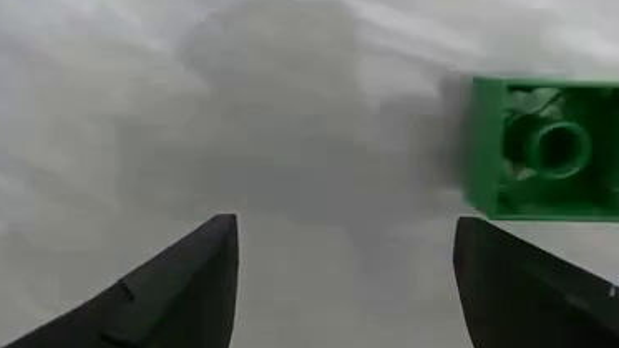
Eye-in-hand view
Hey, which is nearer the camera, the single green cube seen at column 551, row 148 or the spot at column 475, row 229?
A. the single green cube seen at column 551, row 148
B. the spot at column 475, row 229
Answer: B.
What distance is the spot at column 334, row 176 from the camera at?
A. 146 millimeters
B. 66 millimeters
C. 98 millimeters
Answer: A.
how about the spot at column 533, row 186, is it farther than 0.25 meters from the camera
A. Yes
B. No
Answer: B.
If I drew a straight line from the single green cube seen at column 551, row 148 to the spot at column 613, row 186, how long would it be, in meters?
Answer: 0.016 meters
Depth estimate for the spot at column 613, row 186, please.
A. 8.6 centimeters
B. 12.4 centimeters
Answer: B.
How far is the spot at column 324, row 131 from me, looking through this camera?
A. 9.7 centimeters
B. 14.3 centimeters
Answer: B.
